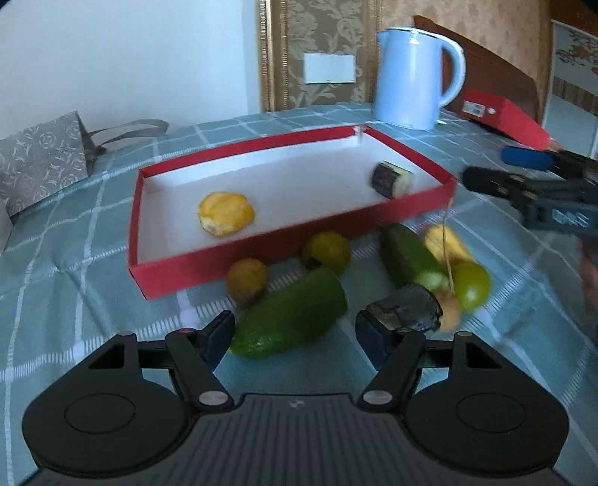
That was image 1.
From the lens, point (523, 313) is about 0.165 m away.
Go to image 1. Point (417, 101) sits 0.498 m from the camera.
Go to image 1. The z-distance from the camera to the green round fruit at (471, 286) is 0.156 m.
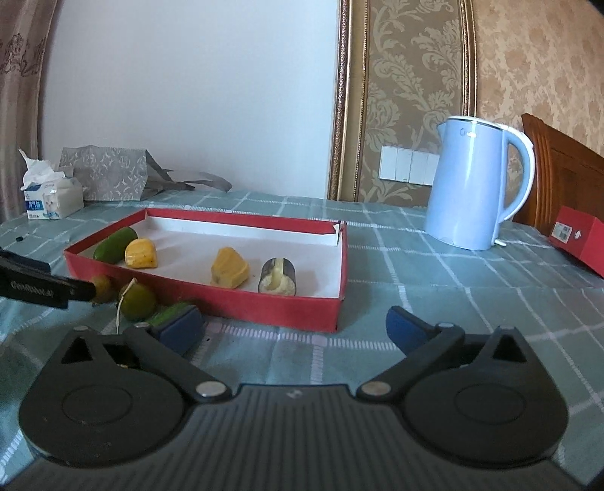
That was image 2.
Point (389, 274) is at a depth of 0.332 m.
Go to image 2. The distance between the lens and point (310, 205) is 0.609 m.
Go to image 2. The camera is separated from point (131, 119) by 0.788 m.
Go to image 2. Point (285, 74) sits 0.719 m from the camera.
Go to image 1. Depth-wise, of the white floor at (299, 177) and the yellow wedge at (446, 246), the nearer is the yellow wedge.
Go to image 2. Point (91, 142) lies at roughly 0.820 m from the camera.
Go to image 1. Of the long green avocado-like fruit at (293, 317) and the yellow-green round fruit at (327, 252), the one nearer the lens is the long green avocado-like fruit.
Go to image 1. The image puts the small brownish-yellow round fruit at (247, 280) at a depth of 0.170 m.
